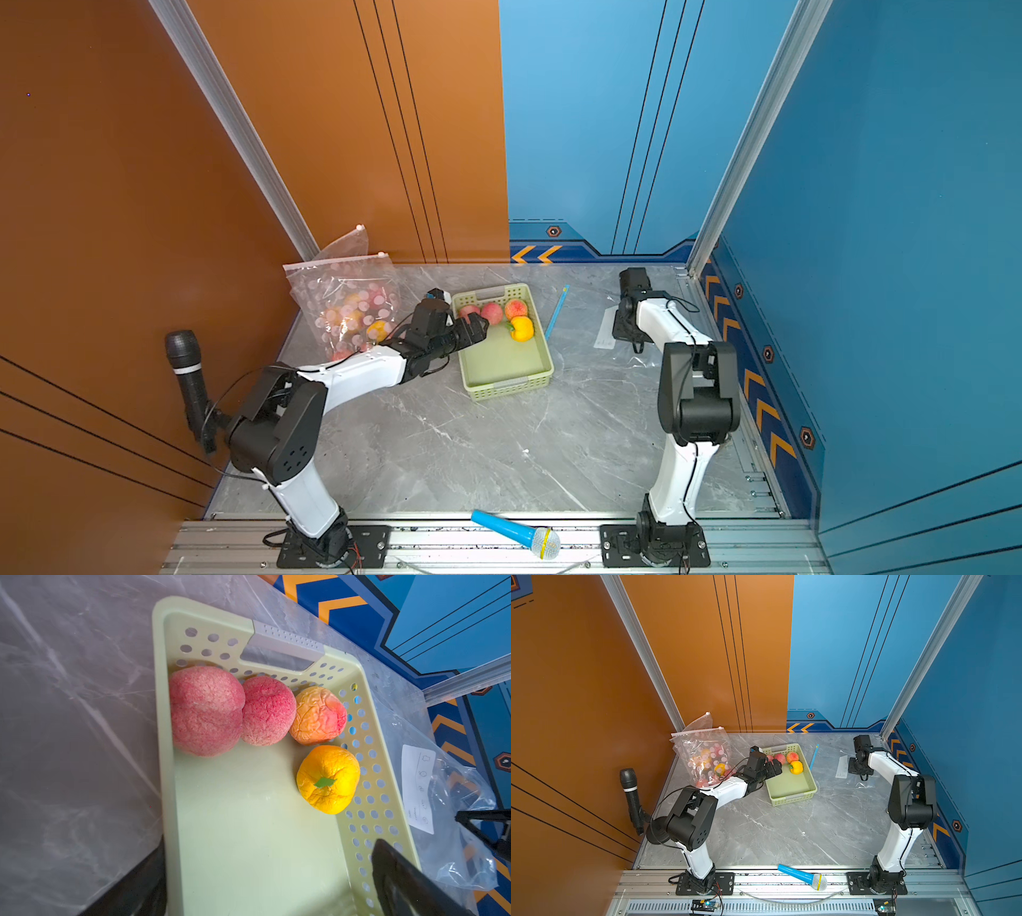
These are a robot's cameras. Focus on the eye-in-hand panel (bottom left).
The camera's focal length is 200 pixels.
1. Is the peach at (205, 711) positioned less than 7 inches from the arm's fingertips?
Yes.
